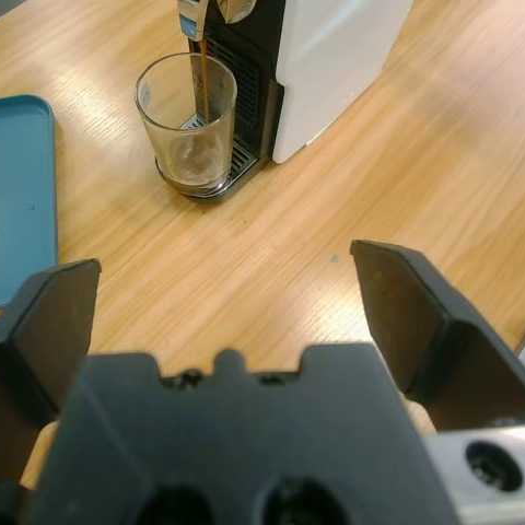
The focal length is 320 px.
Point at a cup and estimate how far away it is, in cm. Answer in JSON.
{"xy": [189, 131], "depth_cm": 22.8}
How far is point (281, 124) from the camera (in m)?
0.279
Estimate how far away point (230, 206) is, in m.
0.324
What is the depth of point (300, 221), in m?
0.319
